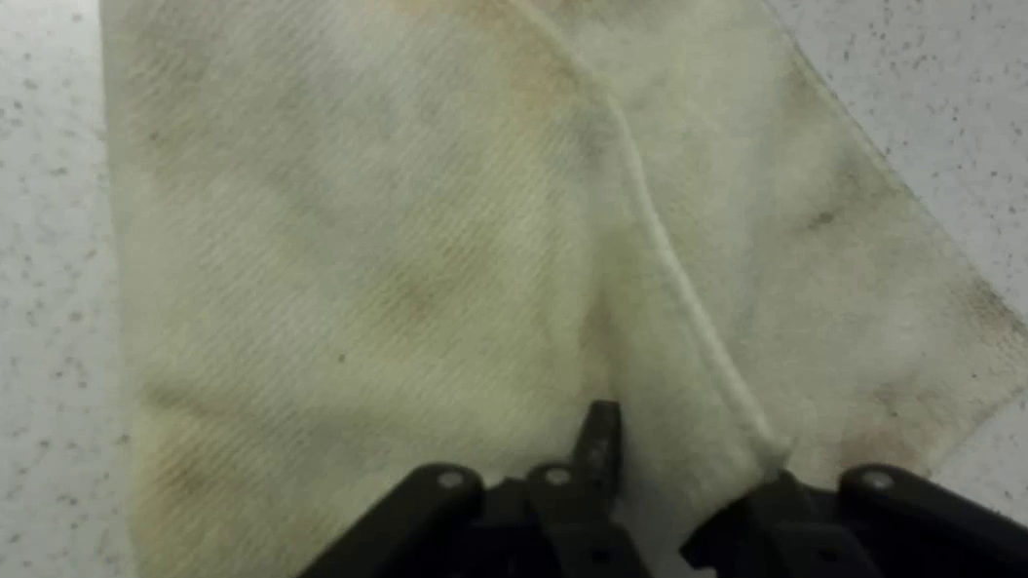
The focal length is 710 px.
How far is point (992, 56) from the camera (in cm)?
18.8
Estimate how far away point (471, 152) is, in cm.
16.8
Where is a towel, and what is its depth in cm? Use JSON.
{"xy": [494, 211], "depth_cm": 16.9}
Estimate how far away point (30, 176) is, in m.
0.149
